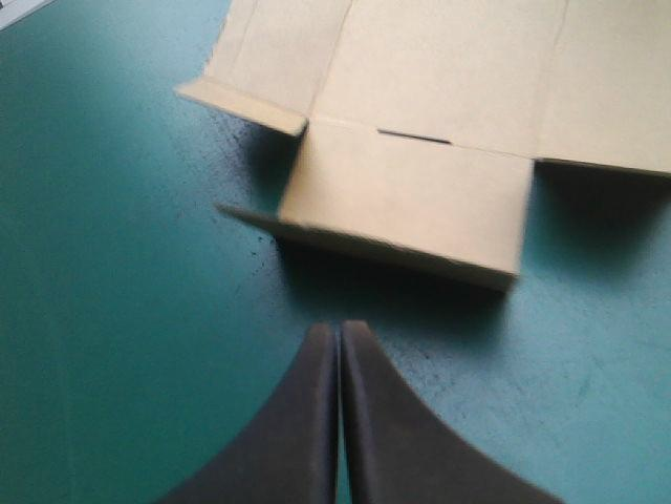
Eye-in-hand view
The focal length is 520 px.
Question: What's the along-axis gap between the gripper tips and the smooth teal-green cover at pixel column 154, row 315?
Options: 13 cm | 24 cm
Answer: 24 cm

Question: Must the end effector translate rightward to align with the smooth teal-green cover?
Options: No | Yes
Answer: No

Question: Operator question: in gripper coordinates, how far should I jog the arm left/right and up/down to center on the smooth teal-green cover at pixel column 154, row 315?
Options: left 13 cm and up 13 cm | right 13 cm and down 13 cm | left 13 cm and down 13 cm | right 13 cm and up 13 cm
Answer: left 13 cm and down 13 cm

